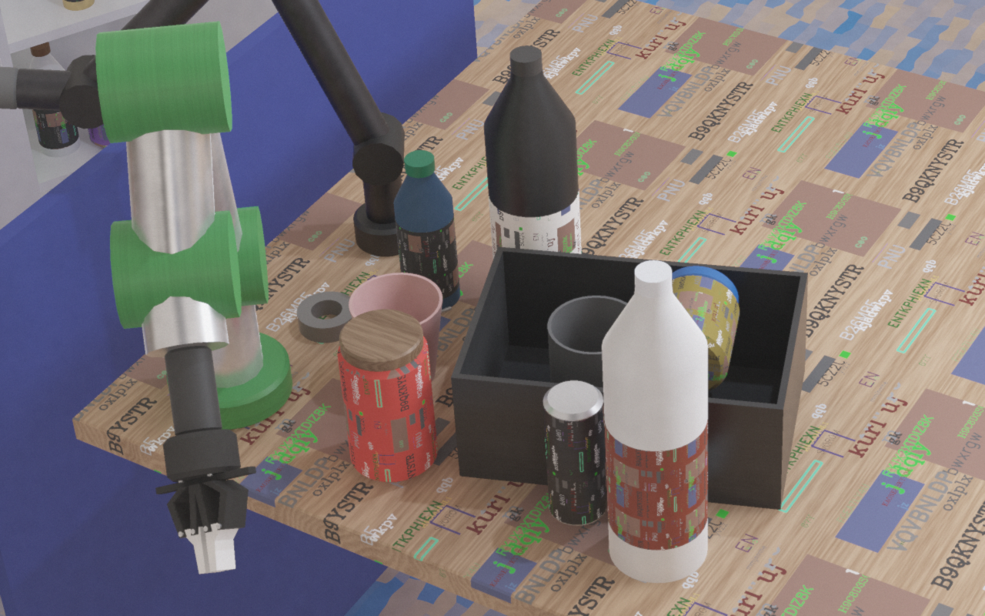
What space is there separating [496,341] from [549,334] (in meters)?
0.096

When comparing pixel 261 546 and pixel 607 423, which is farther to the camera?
pixel 261 546

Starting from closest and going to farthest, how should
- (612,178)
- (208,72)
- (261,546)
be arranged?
(208,72), (612,178), (261,546)

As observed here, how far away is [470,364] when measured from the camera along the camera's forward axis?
2.128 m

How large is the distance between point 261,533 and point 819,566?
1.057 metres

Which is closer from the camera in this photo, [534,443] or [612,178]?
[534,443]

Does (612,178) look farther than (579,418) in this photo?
Yes

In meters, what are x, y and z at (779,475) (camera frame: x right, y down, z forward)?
(0.257, 0.150, 2.068)

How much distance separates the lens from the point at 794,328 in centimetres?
210.8

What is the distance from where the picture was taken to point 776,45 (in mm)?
2717

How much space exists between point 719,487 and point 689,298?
17.4cm

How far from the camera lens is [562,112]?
2172mm

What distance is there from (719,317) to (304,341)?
1.494 feet

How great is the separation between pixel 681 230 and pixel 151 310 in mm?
699

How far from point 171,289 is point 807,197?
0.818 metres

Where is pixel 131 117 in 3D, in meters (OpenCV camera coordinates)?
(-0.294, -0.155, 1.873)

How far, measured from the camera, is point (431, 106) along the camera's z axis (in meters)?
2.657

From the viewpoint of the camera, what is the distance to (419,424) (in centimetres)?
211.7

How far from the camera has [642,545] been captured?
2005 mm

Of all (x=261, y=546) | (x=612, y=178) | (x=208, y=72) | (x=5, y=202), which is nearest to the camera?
(x=208, y=72)

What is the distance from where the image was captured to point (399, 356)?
2.064 metres

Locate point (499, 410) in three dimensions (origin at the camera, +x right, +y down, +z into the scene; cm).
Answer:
(0.7, 9.3, 209.2)

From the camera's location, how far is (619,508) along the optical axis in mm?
1996
